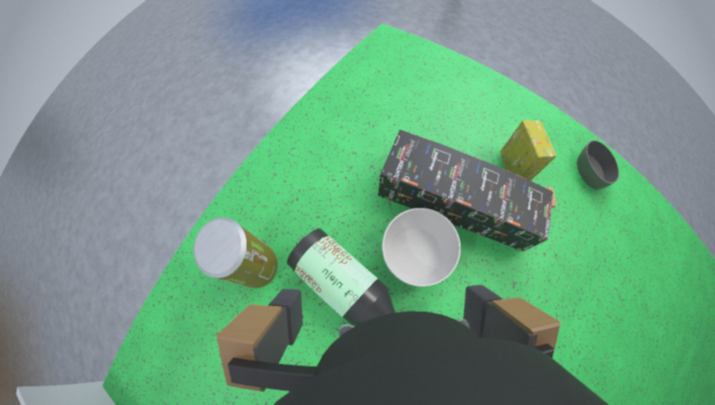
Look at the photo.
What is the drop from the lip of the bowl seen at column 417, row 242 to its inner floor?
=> ~41 mm
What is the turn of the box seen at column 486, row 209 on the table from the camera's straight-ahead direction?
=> ~64°
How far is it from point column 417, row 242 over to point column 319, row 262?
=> ~144 mm
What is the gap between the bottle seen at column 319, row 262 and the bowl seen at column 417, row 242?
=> ~16 mm
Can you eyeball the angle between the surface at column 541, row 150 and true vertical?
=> ~89°
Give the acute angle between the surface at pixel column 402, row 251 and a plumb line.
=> ~90°
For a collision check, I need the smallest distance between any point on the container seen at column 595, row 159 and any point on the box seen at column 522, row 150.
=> ~133 mm
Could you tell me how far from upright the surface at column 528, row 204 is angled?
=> ~90°
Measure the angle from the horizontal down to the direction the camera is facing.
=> ~68°
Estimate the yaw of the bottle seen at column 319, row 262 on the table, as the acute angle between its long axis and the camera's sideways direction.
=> ~42°
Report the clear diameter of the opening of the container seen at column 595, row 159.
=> ~90 mm
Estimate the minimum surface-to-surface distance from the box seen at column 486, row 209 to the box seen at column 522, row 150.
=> ~28 mm
